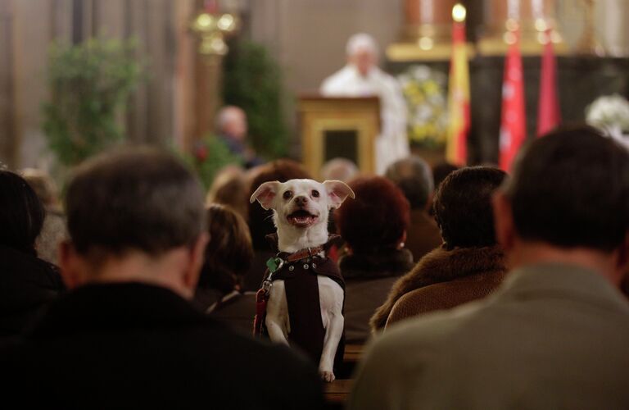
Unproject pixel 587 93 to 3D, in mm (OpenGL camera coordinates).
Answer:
(3313, 1356, -13977)

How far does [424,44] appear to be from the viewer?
1450 centimetres

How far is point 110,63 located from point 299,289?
752cm

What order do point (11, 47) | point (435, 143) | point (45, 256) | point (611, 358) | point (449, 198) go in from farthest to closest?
1. point (435, 143)
2. point (11, 47)
3. point (45, 256)
4. point (449, 198)
5. point (611, 358)

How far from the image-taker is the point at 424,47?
569 inches

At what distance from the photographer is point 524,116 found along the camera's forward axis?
13891mm

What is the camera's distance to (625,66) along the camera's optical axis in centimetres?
1396

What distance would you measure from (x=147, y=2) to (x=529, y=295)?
11.1 m

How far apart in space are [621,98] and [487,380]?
1246cm

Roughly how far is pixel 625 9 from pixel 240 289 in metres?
13.0

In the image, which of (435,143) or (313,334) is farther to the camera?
(435,143)

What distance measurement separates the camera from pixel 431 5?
14.8 meters

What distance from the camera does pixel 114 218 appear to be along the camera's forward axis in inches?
72.5

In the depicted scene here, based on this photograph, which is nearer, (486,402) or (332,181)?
(486,402)

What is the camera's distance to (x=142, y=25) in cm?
1238

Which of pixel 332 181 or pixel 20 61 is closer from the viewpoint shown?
pixel 332 181

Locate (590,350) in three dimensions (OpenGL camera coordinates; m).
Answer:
(0.43, -0.23, -1.80)

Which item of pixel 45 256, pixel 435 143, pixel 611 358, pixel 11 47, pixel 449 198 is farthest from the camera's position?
pixel 435 143

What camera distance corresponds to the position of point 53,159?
10.6 metres

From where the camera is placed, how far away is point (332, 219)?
182 inches

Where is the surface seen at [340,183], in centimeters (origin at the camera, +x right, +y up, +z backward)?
(8, 7, -351)

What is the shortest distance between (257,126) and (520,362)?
1272 centimetres

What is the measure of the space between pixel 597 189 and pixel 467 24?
46.2 feet
